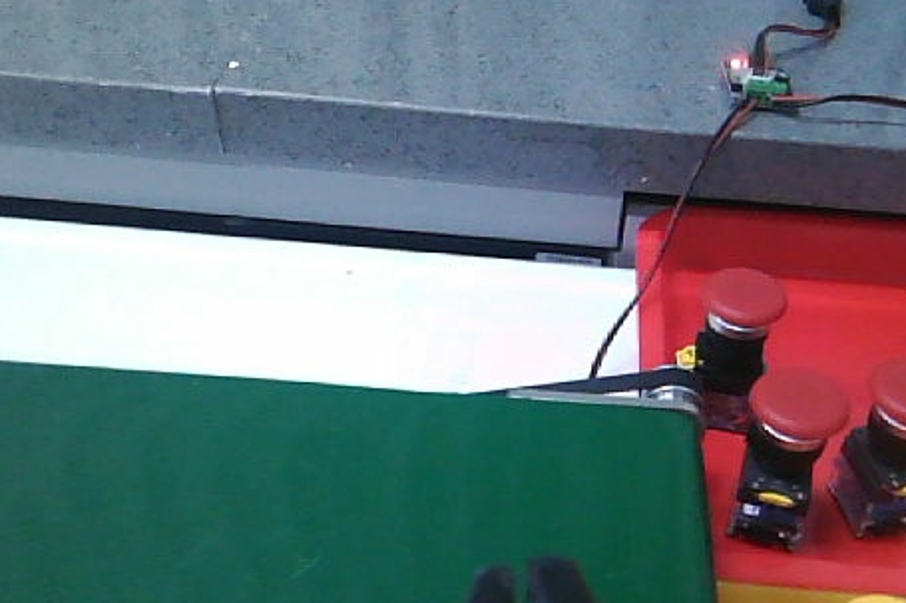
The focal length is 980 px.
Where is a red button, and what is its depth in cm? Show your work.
Position in the image: (797, 404)
Opposite edges: (751, 404), (847, 404)
Span in the image = 847 − 751 = 96 px
Actual span ≈ 3.7 cm
Distance from the camera = focal length × actual span / span in the image = 980 × 3.7 / 96 = 37.8 cm
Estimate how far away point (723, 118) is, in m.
0.513
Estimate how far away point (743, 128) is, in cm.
50.6
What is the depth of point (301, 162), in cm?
53.5
